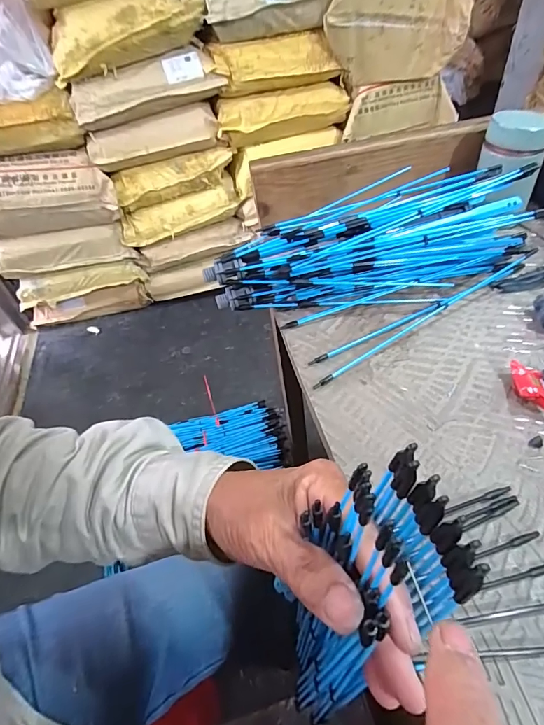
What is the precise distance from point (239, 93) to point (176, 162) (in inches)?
11.16

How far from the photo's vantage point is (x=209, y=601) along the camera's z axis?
455mm

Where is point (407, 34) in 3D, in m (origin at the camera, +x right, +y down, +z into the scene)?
(0.394, -0.959, 1.106)

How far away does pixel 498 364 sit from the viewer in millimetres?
352

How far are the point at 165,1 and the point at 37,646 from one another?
4.201 feet

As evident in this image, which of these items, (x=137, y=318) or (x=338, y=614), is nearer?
(x=338, y=614)

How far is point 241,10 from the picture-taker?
1.00m

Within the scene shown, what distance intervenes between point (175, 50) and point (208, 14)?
124 mm

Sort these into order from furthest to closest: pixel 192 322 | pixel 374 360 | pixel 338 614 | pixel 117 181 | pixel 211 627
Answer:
pixel 192 322, pixel 117 181, pixel 211 627, pixel 374 360, pixel 338 614

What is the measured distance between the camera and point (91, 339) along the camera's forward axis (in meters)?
1.50

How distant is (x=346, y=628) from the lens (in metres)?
0.16

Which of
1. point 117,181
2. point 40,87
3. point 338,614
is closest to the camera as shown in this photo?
point 338,614

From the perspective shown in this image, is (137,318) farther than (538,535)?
Yes

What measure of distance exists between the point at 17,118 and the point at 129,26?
1.243 ft

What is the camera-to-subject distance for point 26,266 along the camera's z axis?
1.33 m

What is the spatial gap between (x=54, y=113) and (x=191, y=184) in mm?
406

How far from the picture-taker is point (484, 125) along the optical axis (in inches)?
17.37

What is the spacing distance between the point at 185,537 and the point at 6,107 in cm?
126.3

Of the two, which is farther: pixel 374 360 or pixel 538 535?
pixel 374 360

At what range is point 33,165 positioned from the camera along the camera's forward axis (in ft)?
3.83

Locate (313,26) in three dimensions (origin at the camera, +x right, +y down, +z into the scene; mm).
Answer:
(118, -962, 1090)

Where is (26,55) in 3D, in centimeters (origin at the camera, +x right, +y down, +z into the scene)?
(-60.3, -75.8, 97.2)

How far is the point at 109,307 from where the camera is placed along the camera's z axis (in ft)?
5.00
